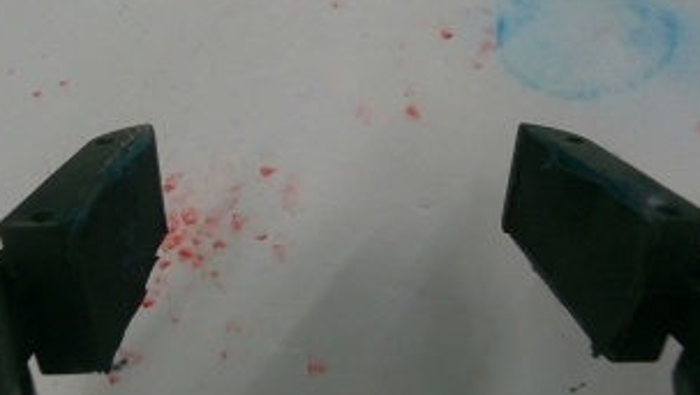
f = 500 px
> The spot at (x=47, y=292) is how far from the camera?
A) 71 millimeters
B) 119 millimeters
A
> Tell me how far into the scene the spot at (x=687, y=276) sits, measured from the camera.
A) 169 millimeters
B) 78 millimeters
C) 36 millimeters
B
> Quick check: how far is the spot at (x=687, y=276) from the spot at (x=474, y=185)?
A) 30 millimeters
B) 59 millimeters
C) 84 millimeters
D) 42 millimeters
B
